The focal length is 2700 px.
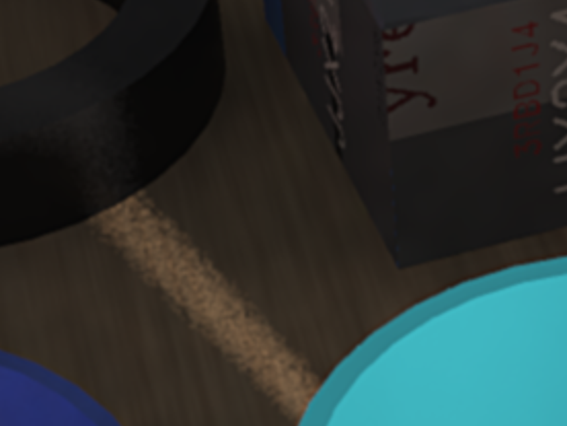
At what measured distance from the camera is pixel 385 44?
1.477 ft

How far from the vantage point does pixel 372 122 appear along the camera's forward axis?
47.2cm

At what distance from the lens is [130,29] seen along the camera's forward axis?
0.505 metres

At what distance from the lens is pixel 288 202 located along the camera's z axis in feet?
1.638
